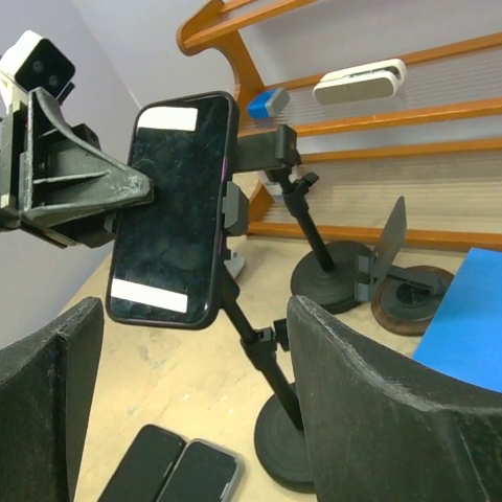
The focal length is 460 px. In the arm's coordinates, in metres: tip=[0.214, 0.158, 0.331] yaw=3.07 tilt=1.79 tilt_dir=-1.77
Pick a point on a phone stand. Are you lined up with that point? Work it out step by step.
Phone stand: pixel (325, 272)
Spot straight below the gripper: below the image
Gap right in the image ~ 0.011 m
Gap up in the image ~ 0.329 m
Image right, in the arm's axes = (cos(yaw), sin(yaw)) = (cos(3.07), sin(3.07)) = (-0.997, 0.072)
Image up, in the arm's axes = (-sin(yaw), cos(yaw)) = (-0.072, -0.997)
Move = gap right * image right + gap up * image up = 0.011 * (-0.997, 0.072) + 0.329 * (-0.072, -0.997) = (-0.035, -0.327) m
New position = tip + move = (0.214, 0.158) + (-0.035, -0.327) = (0.179, -0.169) m
Length of the move = sqrt((-0.035)**2 + (-0.327)**2) = 0.329 m
Lined up (within 0.02 m)? 0.329 >= 0.02, so no
